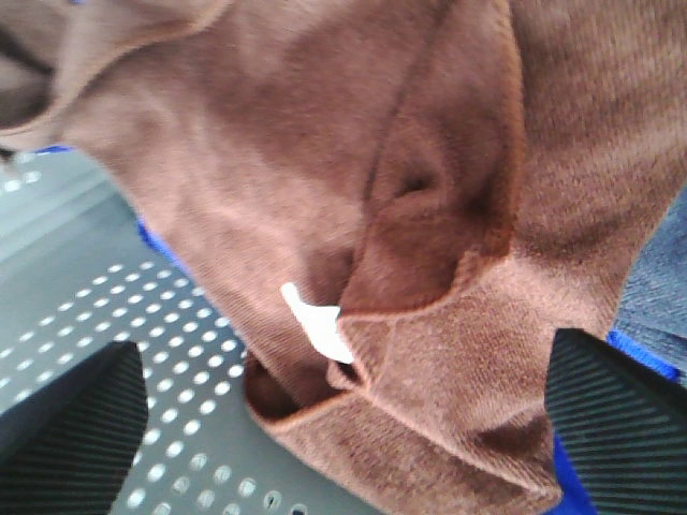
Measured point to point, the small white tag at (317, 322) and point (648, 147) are 10 cm apart.
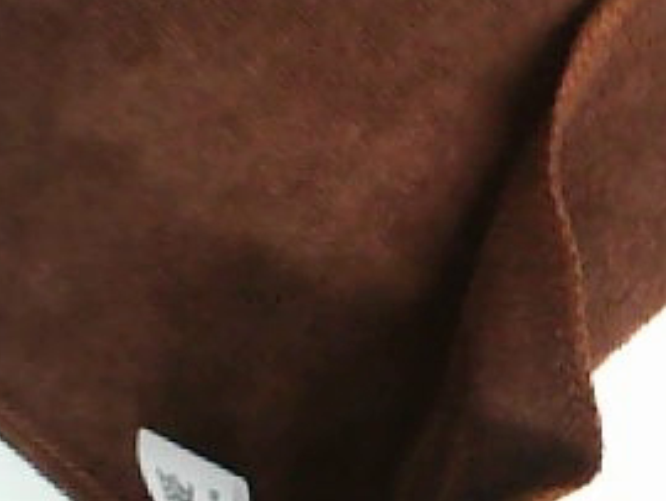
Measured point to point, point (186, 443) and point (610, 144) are 9 cm apart.
